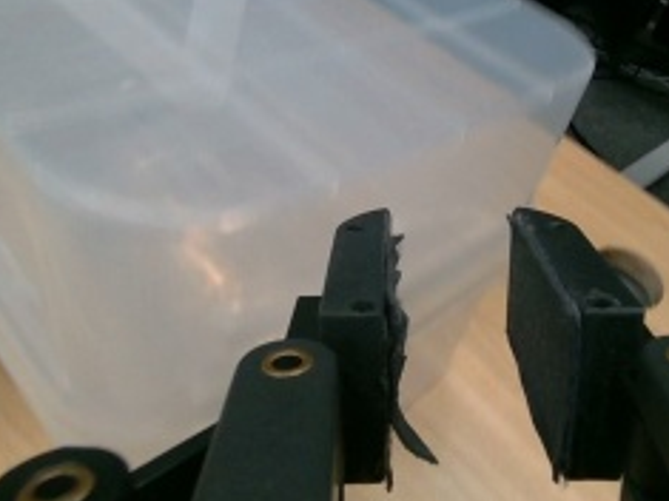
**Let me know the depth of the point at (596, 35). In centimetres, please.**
173.9 centimetres

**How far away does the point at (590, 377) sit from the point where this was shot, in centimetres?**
7.3 centimetres

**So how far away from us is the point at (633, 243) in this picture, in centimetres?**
39.2 centimetres

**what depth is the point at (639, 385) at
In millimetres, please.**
68 millimetres

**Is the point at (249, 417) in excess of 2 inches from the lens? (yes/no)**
Yes

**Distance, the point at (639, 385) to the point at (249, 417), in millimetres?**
43 millimetres

